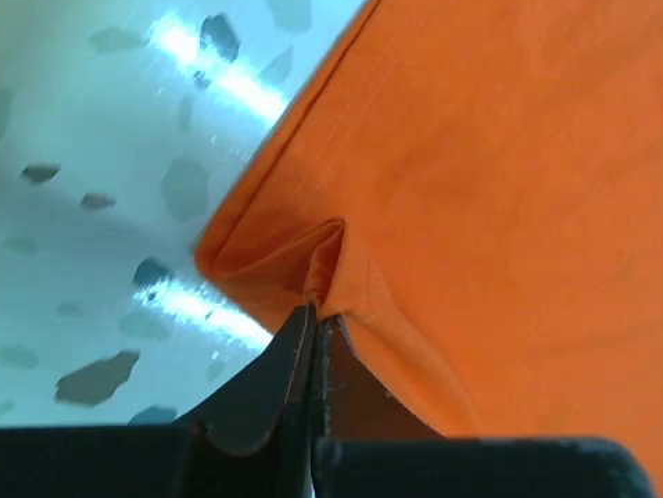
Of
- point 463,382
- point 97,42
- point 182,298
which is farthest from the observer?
point 463,382

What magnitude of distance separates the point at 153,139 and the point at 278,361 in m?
0.087

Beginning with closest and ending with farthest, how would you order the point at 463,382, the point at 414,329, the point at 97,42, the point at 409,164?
the point at 97,42, the point at 409,164, the point at 414,329, the point at 463,382

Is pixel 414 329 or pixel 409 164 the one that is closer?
pixel 409 164

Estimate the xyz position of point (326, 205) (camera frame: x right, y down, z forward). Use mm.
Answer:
(-2, -15, 191)

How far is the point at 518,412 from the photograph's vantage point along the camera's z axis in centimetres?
27.4

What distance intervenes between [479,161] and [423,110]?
1.39 inches

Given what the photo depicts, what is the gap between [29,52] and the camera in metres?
0.139

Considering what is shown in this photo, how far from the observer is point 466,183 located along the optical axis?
8.45 inches

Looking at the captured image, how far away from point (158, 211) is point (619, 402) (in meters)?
0.284

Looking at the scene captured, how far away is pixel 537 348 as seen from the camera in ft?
0.873

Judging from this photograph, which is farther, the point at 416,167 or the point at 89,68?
the point at 416,167

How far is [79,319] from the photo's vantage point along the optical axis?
16.7cm

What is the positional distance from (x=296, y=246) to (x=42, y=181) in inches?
3.06

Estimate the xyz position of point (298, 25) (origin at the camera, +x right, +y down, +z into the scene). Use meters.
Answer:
(-0.010, -0.070, 0.167)

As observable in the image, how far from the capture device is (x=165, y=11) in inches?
5.90

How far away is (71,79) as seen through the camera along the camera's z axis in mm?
145

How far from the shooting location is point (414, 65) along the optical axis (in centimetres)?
18.8

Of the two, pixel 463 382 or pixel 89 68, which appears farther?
pixel 463 382

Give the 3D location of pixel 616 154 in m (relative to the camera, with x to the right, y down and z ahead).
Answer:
(0.135, -0.044, 0.248)

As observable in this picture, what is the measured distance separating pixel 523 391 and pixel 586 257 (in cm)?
7.4

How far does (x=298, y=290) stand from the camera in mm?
189

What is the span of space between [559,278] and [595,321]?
0.044m
